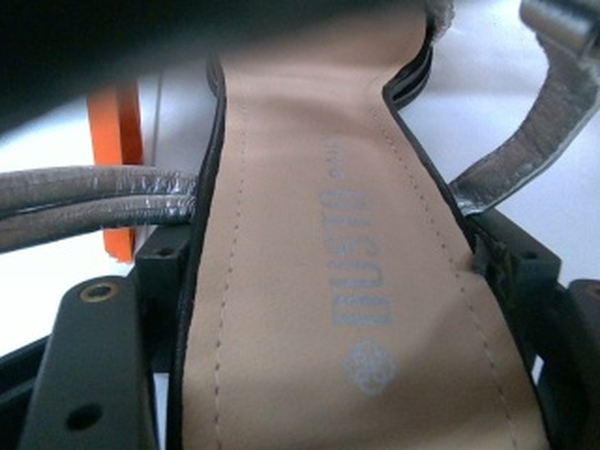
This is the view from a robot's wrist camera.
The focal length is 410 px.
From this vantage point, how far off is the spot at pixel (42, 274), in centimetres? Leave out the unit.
11.8
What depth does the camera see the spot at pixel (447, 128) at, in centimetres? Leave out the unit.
16.9
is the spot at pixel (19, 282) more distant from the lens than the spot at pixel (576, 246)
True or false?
false
